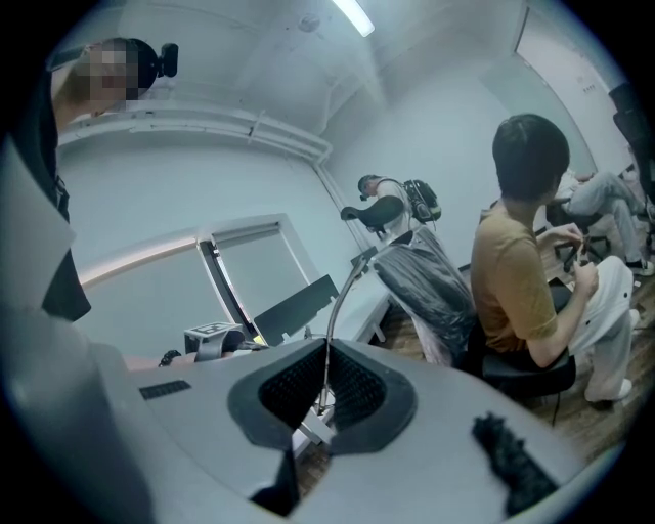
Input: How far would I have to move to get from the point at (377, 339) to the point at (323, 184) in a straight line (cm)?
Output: ~256.2 centimetres
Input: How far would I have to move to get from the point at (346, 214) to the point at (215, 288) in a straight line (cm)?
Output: ~108.1 centimetres
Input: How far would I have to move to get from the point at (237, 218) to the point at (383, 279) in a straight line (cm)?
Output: ~131.7 centimetres
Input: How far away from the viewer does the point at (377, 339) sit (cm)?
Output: ~167.5 centimetres
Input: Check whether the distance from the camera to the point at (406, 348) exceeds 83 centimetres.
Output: yep
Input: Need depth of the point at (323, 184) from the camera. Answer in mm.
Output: ~2588 millimetres
